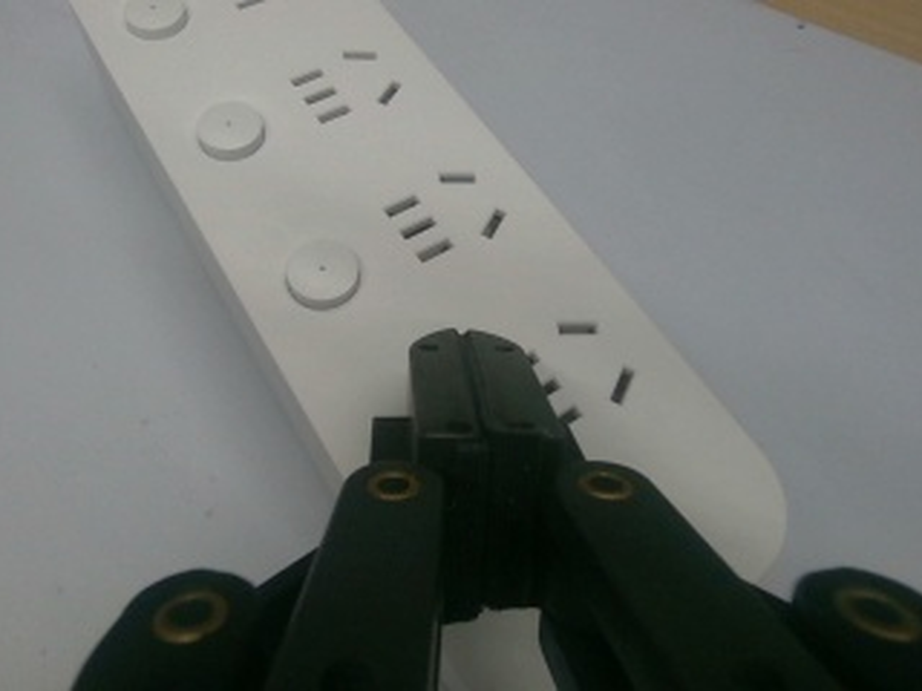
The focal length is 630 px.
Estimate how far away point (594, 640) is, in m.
0.065
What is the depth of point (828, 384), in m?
0.156
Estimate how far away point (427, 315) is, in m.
0.124
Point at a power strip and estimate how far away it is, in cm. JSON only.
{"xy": [373, 223], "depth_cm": 13.2}
